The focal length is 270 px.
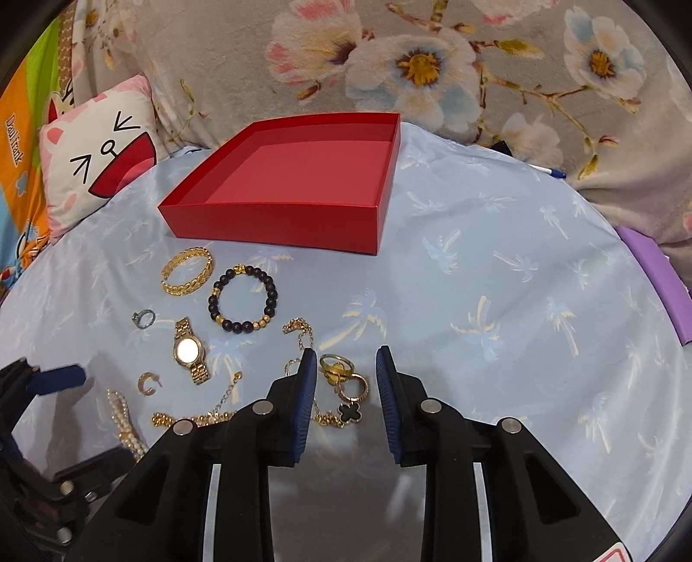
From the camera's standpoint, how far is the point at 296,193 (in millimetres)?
291

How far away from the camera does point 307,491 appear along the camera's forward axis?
0.108 metres

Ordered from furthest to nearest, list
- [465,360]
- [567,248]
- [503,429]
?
[567,248]
[465,360]
[503,429]

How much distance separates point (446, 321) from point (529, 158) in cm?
38.8

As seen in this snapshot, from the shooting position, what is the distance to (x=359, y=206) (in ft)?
0.608

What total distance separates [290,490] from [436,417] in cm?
9.4

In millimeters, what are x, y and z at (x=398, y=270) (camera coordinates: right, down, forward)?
(41, -16, 214)

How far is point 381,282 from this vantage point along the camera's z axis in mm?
207

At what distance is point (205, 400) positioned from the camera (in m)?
0.142

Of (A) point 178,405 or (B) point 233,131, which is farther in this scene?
(B) point 233,131

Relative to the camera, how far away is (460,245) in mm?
232

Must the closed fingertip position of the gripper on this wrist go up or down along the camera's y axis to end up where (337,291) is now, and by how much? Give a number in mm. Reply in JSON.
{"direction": "up", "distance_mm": 36}

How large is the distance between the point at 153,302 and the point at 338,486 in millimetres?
214

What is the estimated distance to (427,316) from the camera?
0.183 meters

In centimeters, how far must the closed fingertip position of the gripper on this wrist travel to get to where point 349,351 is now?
3.7

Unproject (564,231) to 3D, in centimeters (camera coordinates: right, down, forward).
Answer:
(27.1, -7.4, 24.8)

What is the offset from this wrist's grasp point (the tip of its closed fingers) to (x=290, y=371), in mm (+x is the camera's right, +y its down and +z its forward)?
(-36, 13, 29)

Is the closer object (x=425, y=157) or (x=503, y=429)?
(x=503, y=429)

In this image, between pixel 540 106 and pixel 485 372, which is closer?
pixel 485 372

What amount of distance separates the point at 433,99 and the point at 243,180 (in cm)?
32.4

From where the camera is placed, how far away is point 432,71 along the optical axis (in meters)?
0.292

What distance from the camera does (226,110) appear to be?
42.7cm

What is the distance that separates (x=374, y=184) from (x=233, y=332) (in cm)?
21.7

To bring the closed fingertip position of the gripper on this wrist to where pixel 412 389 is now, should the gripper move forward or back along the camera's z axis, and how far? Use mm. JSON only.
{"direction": "back", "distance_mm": 40}

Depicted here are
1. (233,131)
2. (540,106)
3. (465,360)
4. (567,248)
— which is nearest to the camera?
(465,360)

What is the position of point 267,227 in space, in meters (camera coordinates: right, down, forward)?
(-0.070, -0.055, 0.222)

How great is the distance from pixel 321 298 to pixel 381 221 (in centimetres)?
8.4
